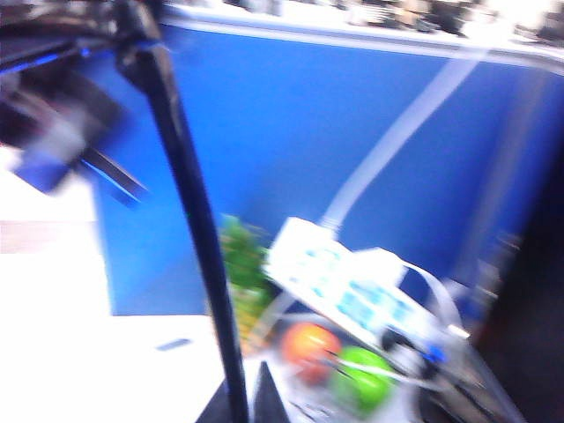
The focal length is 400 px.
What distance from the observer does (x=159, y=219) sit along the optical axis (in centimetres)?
55.9

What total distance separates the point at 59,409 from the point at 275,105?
0.468 meters

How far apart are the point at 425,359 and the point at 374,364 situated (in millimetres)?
98

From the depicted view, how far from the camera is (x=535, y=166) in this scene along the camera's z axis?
0.568 meters

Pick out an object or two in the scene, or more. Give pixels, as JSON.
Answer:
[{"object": "glasses", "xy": [189, 203]}]

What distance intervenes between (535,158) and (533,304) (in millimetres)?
300

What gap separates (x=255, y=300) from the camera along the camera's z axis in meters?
0.546

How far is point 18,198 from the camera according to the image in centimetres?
181.1

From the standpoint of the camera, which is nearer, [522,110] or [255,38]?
[255,38]

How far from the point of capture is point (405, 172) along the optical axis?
0.574 metres

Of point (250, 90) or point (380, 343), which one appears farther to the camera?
point (380, 343)

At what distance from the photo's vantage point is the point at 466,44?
0.500 metres

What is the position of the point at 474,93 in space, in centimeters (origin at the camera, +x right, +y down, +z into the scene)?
(24.6, -15.3, 52.9)

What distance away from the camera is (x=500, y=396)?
0.385 metres

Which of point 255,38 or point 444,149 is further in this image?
point 444,149

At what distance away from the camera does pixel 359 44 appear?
1.566 feet

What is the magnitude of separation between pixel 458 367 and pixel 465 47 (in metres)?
0.405

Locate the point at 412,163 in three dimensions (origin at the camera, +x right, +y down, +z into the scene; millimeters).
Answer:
(178, -66, 569)
